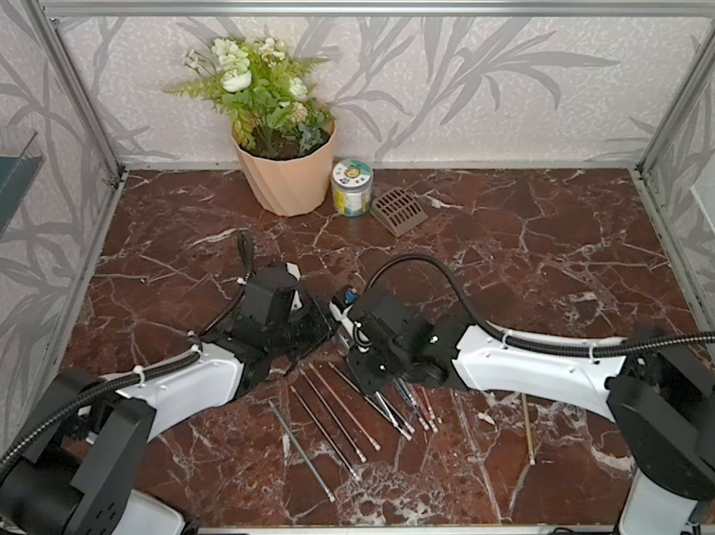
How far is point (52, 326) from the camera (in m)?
1.038
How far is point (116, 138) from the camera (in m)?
1.207
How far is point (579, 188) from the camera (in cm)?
120.2
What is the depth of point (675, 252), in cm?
113.6
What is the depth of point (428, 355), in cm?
63.3
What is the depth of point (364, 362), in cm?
78.1
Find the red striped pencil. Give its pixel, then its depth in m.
(345, 408), 0.887 m
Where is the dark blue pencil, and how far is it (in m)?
(321, 430), 0.866 m
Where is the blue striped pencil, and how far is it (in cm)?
(343, 432), 86.5 cm
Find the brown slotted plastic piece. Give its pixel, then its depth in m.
(398, 211), 1.124 m
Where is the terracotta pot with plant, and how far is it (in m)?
(283, 137), 1.059 m
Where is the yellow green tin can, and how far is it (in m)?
(352, 180), 1.089 m
